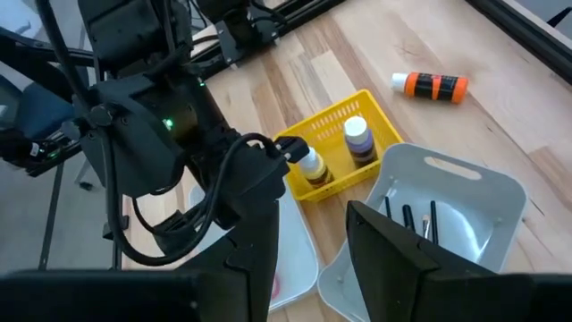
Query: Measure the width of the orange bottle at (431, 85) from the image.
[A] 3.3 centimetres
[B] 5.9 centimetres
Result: [A] 3.3 centimetres
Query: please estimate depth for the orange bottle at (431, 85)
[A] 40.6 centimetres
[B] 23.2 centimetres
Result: [A] 40.6 centimetres
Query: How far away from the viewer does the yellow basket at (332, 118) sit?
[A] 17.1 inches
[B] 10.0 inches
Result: [A] 17.1 inches
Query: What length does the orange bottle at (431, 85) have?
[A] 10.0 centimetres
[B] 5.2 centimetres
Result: [A] 10.0 centimetres
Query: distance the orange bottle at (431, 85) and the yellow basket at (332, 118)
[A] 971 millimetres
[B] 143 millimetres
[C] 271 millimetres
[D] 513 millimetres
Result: [B] 143 millimetres
